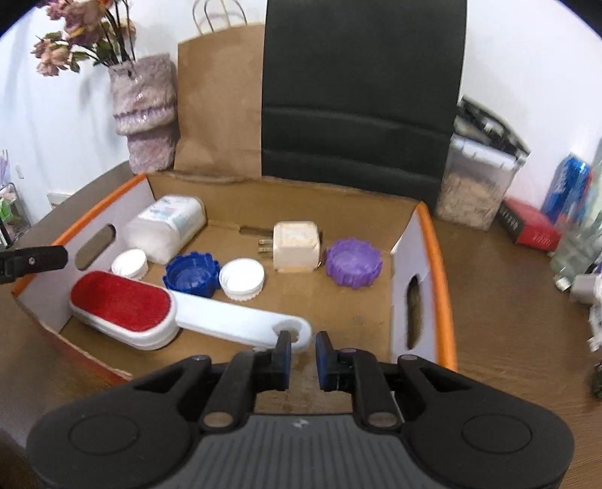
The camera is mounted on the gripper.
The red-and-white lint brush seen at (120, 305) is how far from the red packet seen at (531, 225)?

I'd say 513 mm.

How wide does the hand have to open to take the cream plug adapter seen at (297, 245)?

It's about 50 mm across.

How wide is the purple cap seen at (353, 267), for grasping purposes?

Approximately 54 mm.

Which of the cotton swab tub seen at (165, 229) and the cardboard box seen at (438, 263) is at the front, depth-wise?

The cardboard box sits closer.

